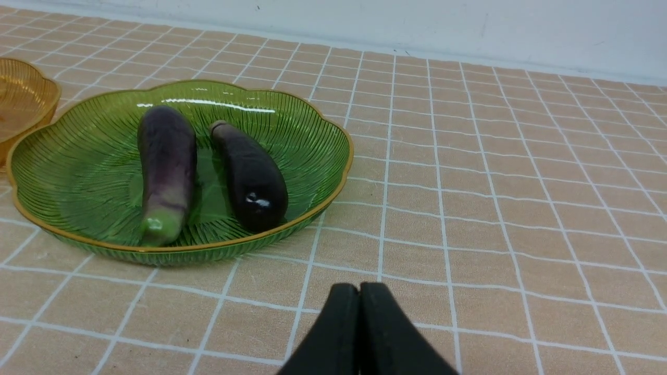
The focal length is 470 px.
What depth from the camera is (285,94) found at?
45.7 centimetres

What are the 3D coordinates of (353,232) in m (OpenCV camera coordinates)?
(0.007, 0.027, 0.358)

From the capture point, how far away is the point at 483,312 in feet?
1.00

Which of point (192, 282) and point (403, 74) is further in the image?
point (403, 74)

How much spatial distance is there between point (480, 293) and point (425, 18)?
1.658 feet

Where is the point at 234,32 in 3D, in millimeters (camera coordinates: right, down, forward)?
(-167, -250, 726)

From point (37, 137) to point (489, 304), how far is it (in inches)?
13.95

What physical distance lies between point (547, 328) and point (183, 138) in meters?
0.29

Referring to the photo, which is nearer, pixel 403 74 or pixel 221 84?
pixel 221 84

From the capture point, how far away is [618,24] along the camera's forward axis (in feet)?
2.19

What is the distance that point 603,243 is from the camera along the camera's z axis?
373 mm

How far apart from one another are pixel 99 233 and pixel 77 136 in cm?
11.7

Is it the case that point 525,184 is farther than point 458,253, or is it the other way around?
point 525,184

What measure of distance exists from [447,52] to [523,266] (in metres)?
0.47

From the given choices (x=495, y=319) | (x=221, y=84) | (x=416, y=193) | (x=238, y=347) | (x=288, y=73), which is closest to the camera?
(x=238, y=347)

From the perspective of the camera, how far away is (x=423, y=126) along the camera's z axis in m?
0.52

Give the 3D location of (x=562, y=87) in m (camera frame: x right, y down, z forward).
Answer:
(0.300, -0.150, 0.652)

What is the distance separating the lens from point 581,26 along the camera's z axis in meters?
0.68

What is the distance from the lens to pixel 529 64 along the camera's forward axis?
716 millimetres

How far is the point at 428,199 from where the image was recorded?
404mm

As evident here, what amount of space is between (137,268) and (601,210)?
14.68 inches

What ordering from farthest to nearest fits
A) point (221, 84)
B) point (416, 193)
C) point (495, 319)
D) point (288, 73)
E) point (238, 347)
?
point (288, 73) → point (221, 84) → point (416, 193) → point (495, 319) → point (238, 347)

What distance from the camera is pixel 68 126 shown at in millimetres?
395
